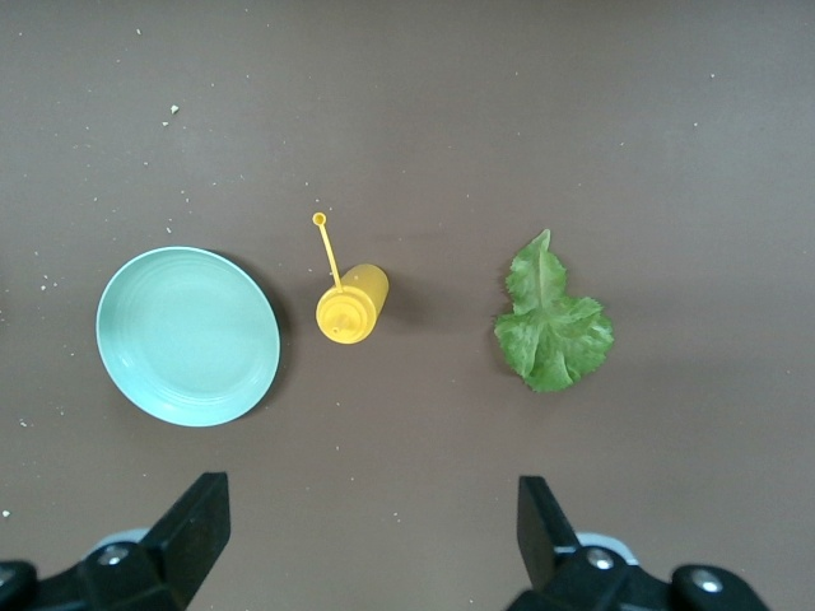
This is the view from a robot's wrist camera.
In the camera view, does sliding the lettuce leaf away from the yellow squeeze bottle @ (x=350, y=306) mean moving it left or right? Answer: Right.
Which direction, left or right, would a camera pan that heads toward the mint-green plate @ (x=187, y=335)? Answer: Left.
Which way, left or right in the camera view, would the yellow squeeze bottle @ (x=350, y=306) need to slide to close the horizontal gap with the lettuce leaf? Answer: Right.
